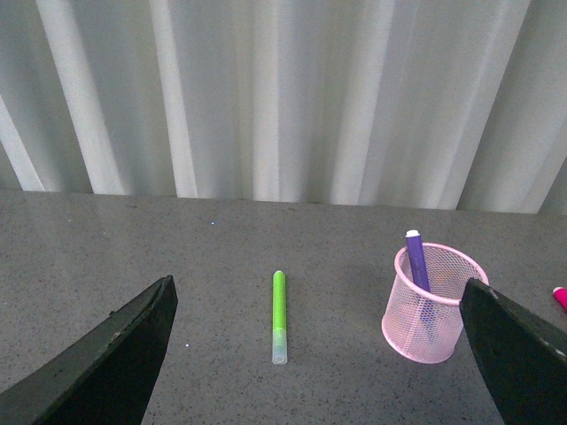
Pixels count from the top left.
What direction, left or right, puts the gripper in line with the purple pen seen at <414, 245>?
right
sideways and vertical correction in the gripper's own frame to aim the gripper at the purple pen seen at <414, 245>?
0.130 metres right, then 0.143 metres down
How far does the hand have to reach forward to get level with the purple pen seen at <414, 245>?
0.231 metres
